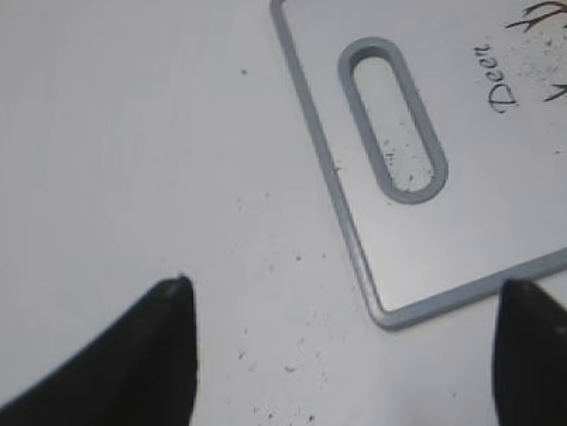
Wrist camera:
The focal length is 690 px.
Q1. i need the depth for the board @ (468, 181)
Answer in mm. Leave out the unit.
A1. 372

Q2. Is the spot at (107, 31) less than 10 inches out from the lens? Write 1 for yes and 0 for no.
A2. 0

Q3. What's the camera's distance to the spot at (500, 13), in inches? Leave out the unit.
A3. 15.8

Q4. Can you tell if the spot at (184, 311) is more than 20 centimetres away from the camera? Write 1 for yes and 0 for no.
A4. 0

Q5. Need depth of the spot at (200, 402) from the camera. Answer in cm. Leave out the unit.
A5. 37.3

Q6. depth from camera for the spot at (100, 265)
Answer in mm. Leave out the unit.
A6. 409

